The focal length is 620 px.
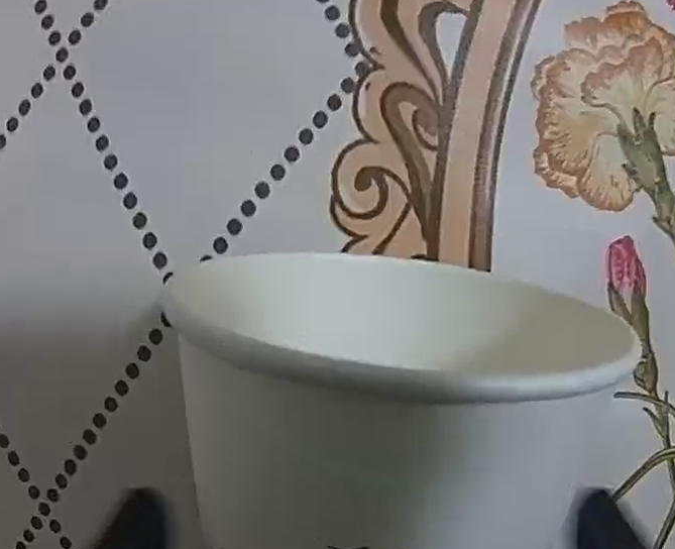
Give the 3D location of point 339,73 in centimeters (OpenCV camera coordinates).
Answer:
(0.0, -4.4, 12.9)

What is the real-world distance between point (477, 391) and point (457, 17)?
0.096 metres

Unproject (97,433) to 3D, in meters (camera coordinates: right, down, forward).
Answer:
(-0.055, 0.035, 0.131)

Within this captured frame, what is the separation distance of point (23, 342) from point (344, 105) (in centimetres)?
8.9

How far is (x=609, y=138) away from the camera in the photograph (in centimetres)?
13.4

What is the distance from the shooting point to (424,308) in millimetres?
125

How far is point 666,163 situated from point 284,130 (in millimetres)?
92

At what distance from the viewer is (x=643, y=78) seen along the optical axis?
0.438ft

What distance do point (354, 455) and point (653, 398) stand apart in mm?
105

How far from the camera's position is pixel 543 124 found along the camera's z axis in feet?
0.436

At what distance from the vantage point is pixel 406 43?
0.425ft

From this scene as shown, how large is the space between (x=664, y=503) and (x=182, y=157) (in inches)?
5.86

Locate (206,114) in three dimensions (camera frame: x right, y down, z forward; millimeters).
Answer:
(-28, -34, 128)

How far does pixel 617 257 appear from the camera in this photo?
13.6 cm

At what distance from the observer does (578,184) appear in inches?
5.29

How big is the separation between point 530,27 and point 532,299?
2.48 inches

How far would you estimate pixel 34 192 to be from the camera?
0.416 feet

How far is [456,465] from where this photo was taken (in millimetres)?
69
